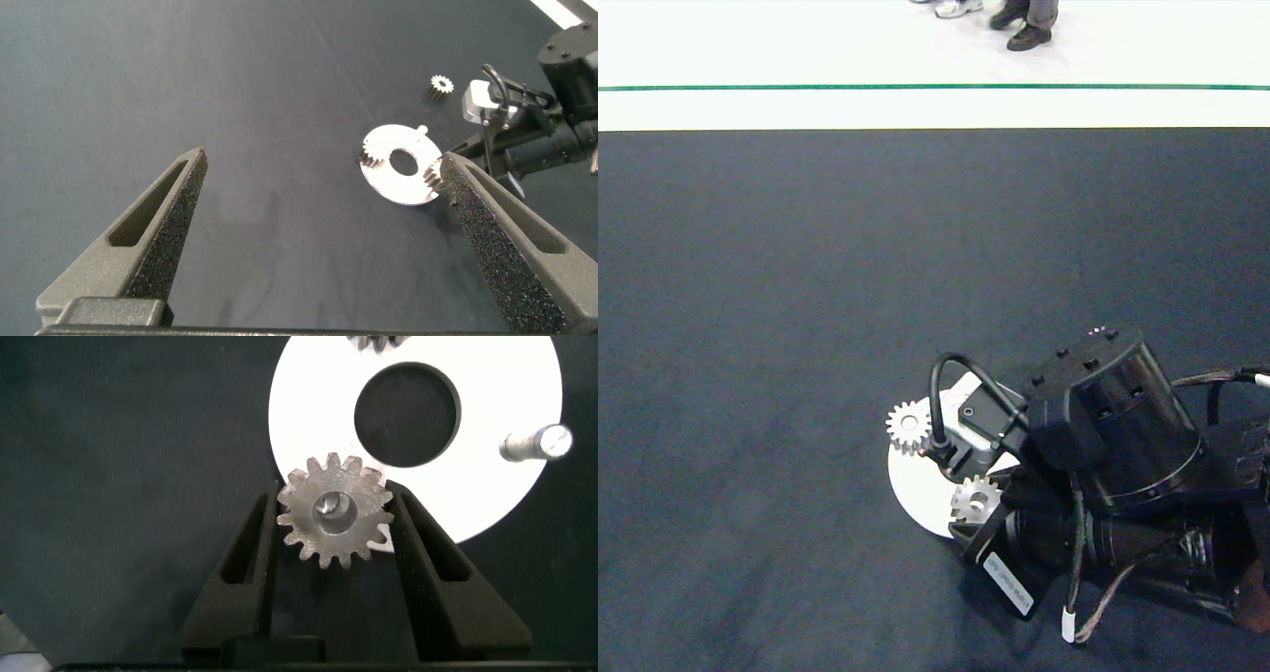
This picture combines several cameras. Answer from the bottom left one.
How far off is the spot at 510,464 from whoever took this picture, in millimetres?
Somewhere near 143 millimetres.
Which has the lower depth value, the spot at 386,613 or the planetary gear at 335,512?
The planetary gear at 335,512 sits closer.
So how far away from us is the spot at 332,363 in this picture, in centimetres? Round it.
15 centimetres from the camera.
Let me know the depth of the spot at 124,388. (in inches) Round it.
7 inches from the camera.
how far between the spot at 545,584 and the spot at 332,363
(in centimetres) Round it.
About 16 centimetres, straight-line.
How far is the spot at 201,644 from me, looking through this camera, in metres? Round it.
Looks like 0.06 metres.
